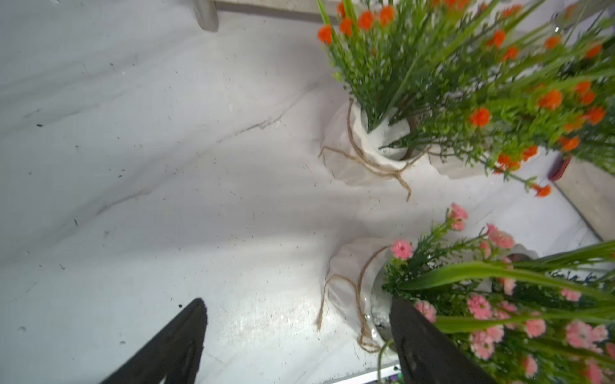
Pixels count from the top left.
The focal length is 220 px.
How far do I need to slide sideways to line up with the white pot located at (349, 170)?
right: 0.048 metres
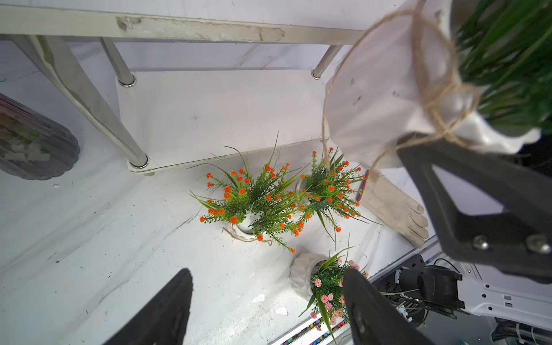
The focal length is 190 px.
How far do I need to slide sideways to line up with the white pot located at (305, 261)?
right: 0.071 metres
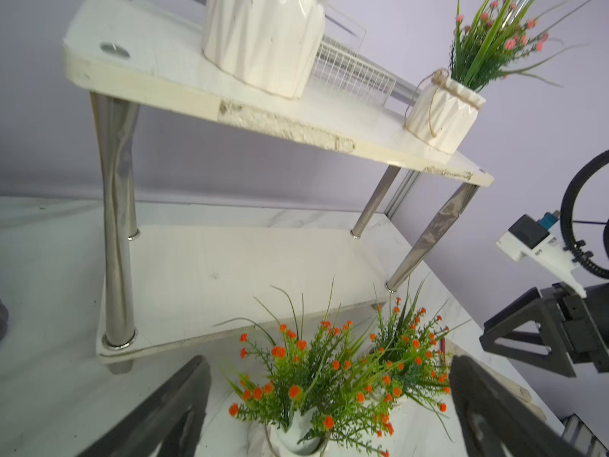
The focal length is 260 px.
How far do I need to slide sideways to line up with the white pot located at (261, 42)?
left: 0.054 metres
